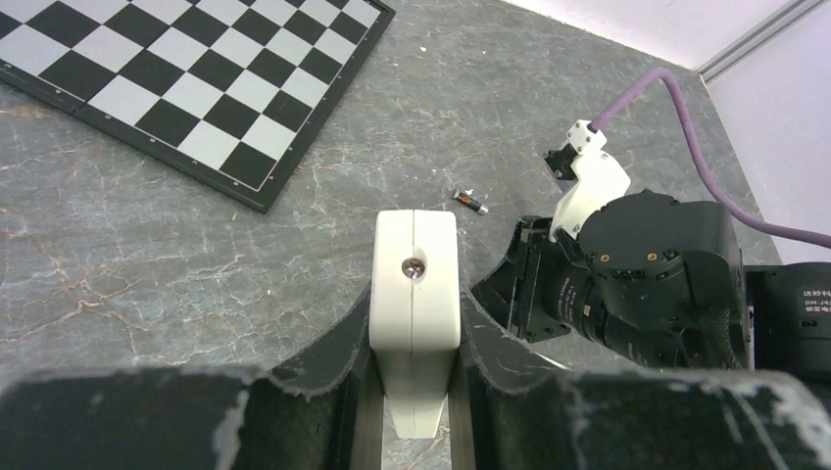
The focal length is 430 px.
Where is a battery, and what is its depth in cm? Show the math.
Pixel: (460, 195)
Edge pixels: (454, 192), (485, 213)
Size in pixels = √((485 - 454)² + (213 - 192)²) = 37 px
Actual size ≈ 4.1 cm
Depth = focal length · actual size / size in pixels = 430 · 4.1 / 37 = 47.6 cm
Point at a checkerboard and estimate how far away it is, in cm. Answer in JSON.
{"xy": [209, 78], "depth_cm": 37.4}
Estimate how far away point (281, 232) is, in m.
0.37
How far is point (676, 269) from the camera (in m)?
0.20
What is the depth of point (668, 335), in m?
0.23
